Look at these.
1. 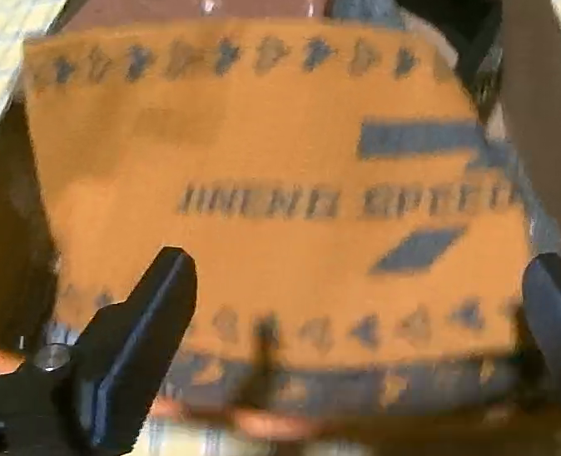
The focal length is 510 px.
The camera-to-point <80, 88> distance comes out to 17.8 centimetres.
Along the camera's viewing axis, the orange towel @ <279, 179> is 17.6 centimetres out.
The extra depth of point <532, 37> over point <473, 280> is 4.7 centimetres.
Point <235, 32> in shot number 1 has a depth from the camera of 17.0 centimetres.
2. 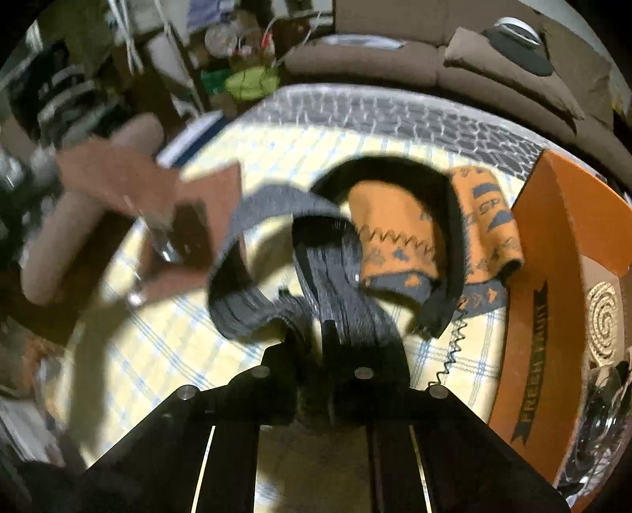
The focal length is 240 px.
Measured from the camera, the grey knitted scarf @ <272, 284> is 18.7 centimetres away.
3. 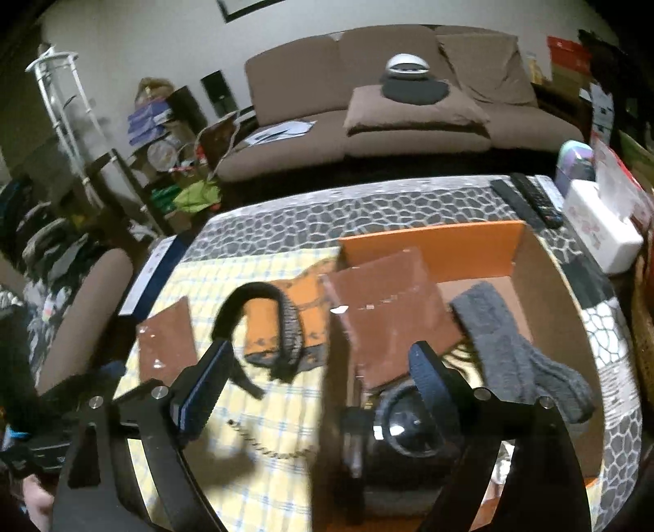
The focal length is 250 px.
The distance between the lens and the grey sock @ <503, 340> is 18.5 centimetres.
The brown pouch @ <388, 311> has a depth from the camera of 23.2 centimetres.
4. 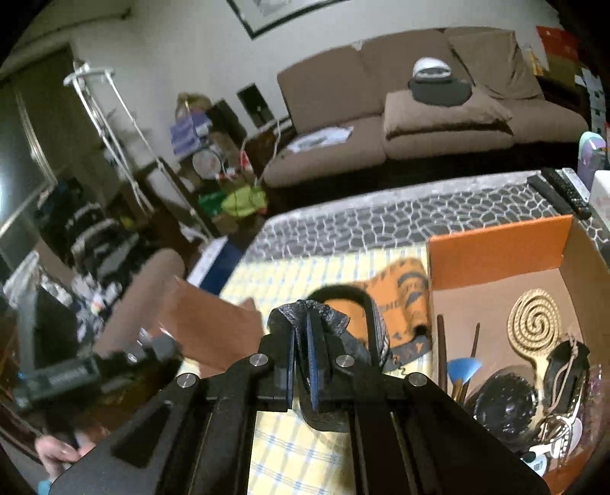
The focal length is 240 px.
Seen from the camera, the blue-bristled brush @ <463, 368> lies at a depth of 18.5 centimetres.
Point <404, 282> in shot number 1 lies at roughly 16.6 centimetres from the camera.
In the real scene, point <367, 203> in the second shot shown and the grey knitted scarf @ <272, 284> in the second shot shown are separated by 9.8 centimetres, point to point.
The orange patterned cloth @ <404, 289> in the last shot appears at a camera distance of 28.0 centimetres.
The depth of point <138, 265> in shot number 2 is 22.1 centimetres.
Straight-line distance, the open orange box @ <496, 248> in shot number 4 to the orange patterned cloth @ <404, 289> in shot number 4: 13.5 centimetres.
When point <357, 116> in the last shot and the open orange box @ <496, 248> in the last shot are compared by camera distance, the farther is point <357, 116> in the last shot.
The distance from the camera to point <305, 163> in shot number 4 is 100.1 centimetres.
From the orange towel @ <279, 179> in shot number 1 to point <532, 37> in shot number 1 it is 13.8 centimetres.
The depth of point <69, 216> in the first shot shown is 20.2 centimetres.
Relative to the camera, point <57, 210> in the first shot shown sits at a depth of 20.5 centimetres.
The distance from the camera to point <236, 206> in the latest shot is 132.9 centimetres.
